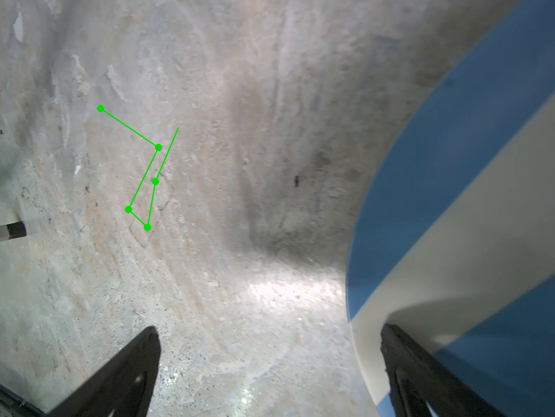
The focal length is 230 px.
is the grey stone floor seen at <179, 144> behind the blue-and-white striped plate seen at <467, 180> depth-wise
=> yes
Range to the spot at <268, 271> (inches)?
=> 4.7
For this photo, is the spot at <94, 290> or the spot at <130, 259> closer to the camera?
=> spot at <130, 259>
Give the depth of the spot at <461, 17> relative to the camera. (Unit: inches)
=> 2.8
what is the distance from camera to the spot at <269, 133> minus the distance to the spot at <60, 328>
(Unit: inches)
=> -5.8
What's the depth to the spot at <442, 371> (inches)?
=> 2.6
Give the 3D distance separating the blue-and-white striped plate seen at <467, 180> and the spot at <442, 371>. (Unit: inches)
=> 2.0
